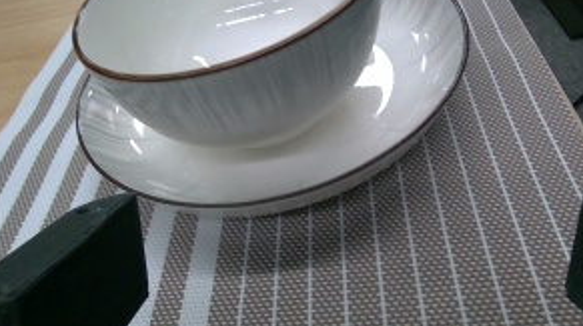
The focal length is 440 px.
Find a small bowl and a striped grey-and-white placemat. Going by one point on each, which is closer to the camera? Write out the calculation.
Small bowl: at (225, 31), depth ≈ 21.3 cm
Striped grey-and-white placemat: at (371, 305), depth ≈ 15.0 cm
Depths: 15.0 < 21.3
Answer: striped grey-and-white placemat
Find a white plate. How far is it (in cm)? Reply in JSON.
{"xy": [263, 181], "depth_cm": 18.4}
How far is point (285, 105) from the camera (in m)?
0.143
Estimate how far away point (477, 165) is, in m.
0.179
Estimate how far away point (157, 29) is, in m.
0.197
